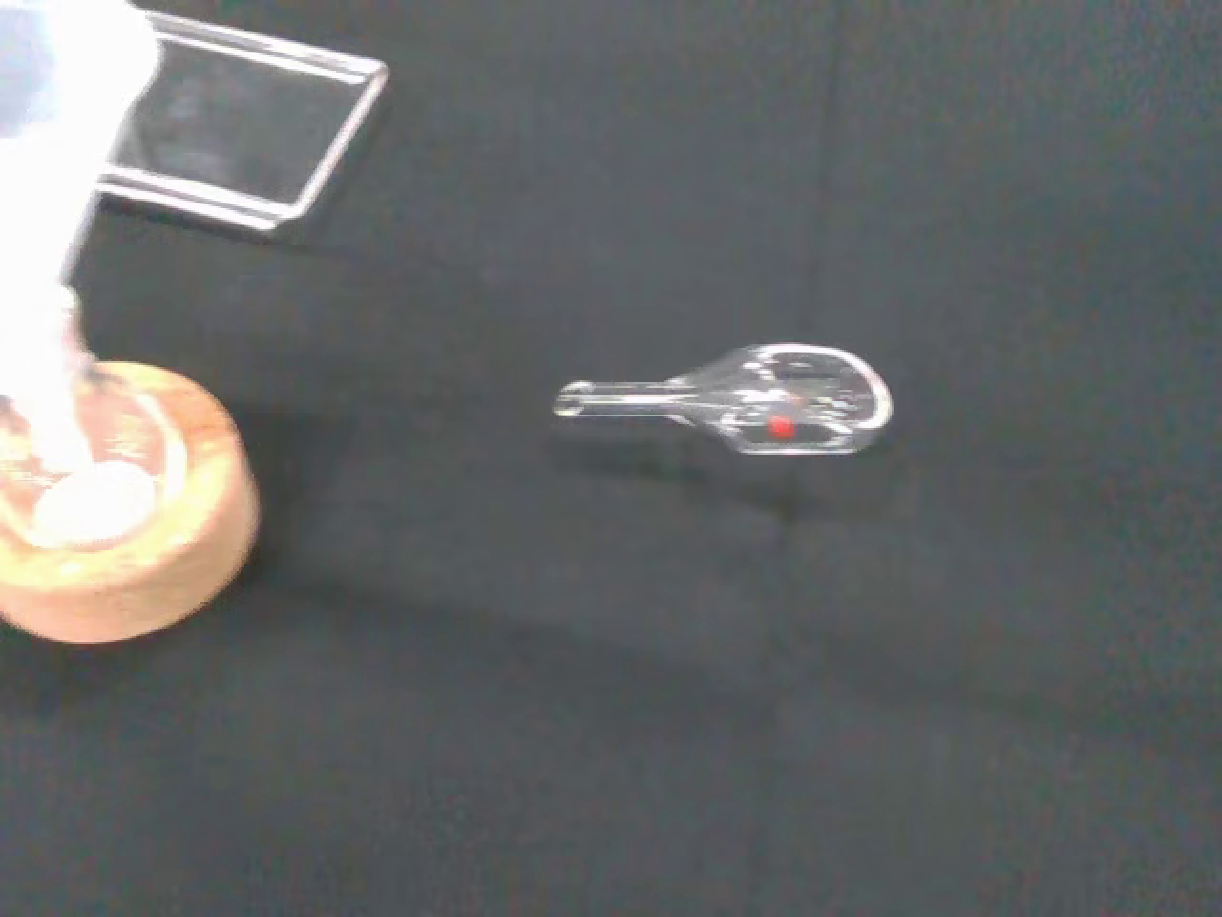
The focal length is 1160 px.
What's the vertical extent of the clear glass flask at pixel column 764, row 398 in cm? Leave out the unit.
2.7

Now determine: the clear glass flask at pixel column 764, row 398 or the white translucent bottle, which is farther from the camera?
clear glass flask

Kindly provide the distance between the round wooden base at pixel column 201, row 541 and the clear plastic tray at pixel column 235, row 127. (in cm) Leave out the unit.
20.6

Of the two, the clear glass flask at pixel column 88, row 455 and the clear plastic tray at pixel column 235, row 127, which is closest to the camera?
clear glass flask

